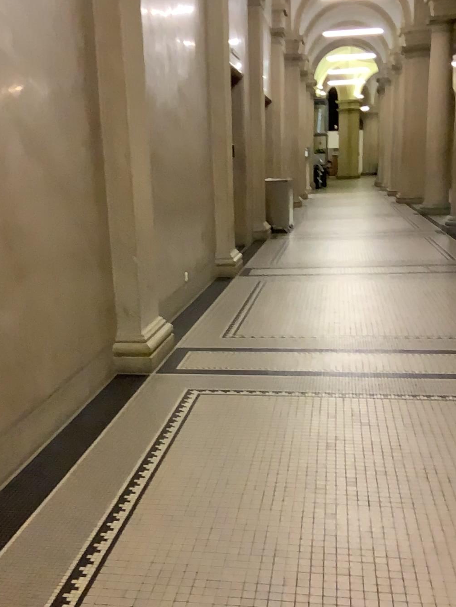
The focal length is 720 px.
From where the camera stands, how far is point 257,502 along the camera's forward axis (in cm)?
303

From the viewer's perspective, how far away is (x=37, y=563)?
2.56 metres

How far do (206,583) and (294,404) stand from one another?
1.90 meters

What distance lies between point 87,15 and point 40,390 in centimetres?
237

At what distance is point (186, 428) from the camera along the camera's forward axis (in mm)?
3920

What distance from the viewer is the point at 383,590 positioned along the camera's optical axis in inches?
93.1

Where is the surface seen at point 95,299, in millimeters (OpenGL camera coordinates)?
(-869, 26, -4676)

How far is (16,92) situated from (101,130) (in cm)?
126

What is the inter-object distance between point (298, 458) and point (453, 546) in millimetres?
972

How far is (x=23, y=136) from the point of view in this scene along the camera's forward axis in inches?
138

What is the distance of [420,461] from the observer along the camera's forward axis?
3.38 metres

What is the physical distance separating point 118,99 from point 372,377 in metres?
2.44

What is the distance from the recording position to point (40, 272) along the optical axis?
12.3 feet

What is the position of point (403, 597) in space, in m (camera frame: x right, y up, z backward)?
(0.57, -0.96, -2.33)

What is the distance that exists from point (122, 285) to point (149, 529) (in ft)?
7.69

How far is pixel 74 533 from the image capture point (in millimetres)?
2795

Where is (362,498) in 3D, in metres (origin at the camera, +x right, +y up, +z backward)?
(0.57, -0.82, -3.02)

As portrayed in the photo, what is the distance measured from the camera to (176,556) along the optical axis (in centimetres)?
261
